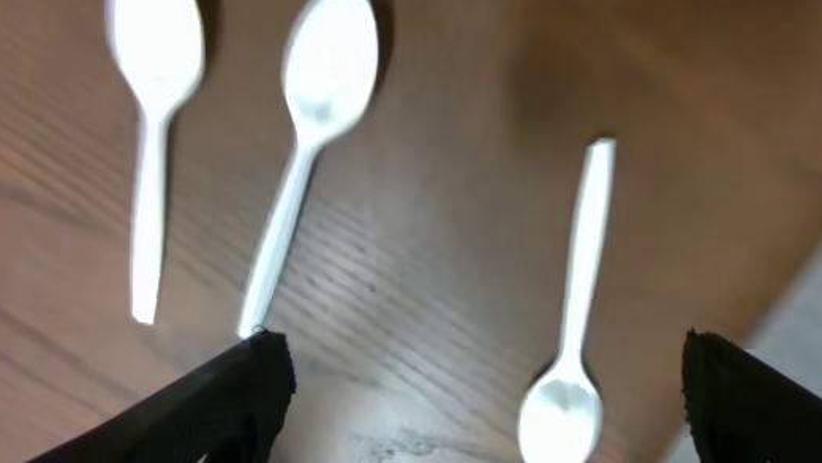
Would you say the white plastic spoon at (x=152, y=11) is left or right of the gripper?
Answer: Left
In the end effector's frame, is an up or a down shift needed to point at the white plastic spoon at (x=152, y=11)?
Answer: Up
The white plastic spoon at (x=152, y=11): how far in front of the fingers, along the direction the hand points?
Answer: 14.8 cm
